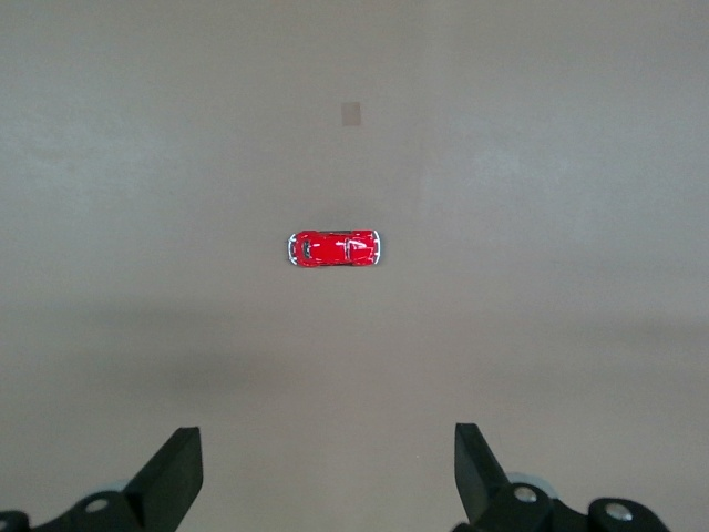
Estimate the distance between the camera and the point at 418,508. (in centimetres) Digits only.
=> 60.9
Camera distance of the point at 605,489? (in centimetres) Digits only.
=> 61.8
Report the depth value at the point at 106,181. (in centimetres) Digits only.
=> 54.3
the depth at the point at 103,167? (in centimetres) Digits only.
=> 54.1
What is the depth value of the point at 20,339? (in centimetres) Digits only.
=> 56.0
